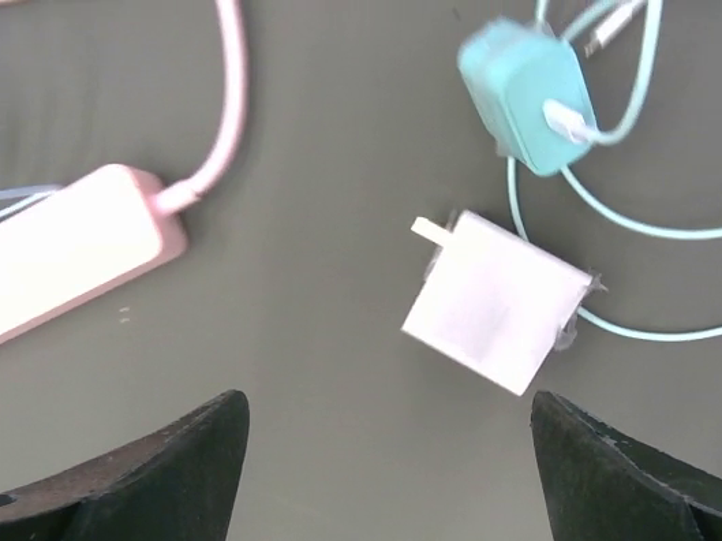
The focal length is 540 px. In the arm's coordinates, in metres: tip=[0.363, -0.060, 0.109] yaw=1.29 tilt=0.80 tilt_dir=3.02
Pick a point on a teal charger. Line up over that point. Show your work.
Teal charger: pixel (516, 68)
Going straight down, the gripper lands at: (423, 358)
Gap right in the image ~ 0.034 m
Gap up in the image ~ 0.101 m
Image right, in the arm's axes = (cos(yaw), sin(yaw)) = (cos(1.29), sin(1.29)) = (0.277, 0.961)
Image up, in the arm's axes = (-sin(yaw), cos(yaw)) = (-0.961, 0.277)
Move = gap right * image right + gap up * image up = 0.034 * (0.277, 0.961) + 0.101 * (-0.961, 0.277) = (-0.088, 0.061) m
Goal = tip + move = (0.363, -0.060) + (-0.088, 0.061) = (0.275, 0.001) m
Distance to move = sqrt((-0.088)**2 + 0.061**2) = 0.107 m
Lined up before the move (within 0.02 m)? 0.107 >= 0.02, so no
